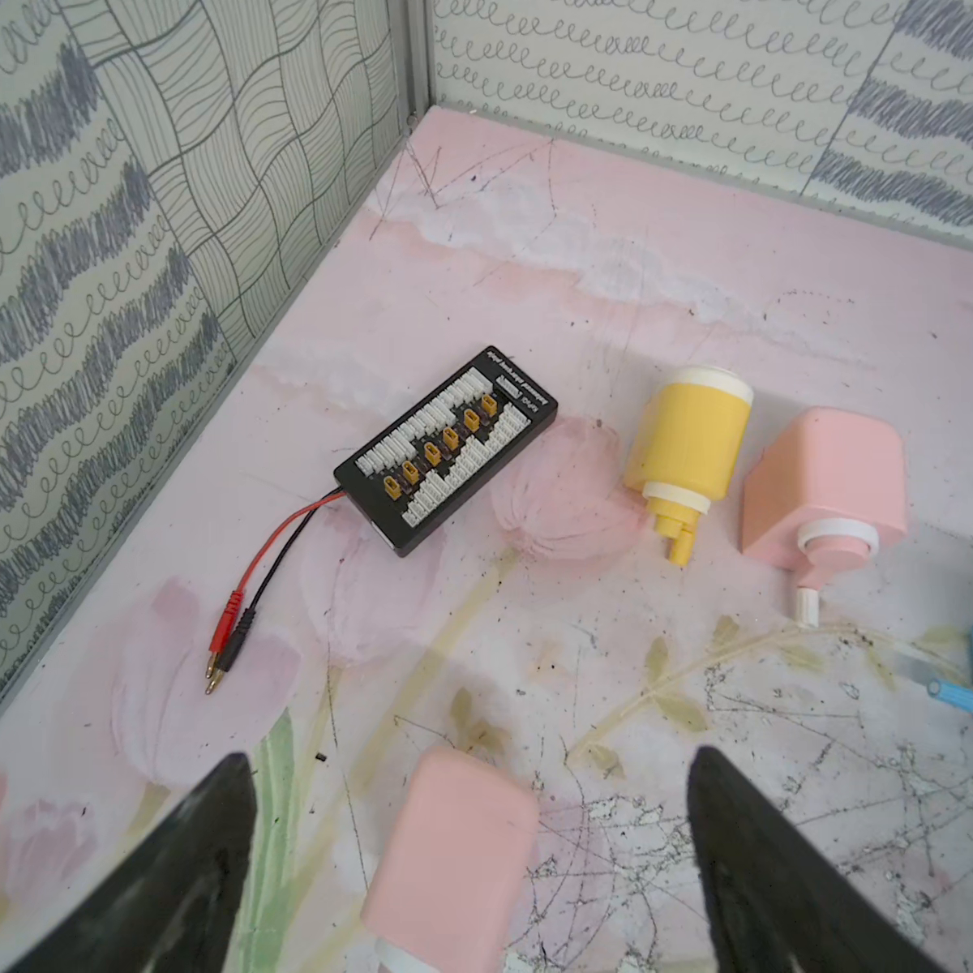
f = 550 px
[request] Is the pink sharpener at x=450, y=850 higher or lower than the gripper's aim point in the wrist camera, and by what distance (centimetres)?
[reply] Down 12.4 cm.
[request] Along the gripper's forward direction, how far do the fingertips have left to the pink sharpener at x=450, y=850 (centimetres)?
[reply] Approx. 6.1 cm.
[request] Give the lateral move that would center the gripper on the pink sharpener at x=450, y=850. Measure in centimetres.
[reply] Left 0.8 cm.
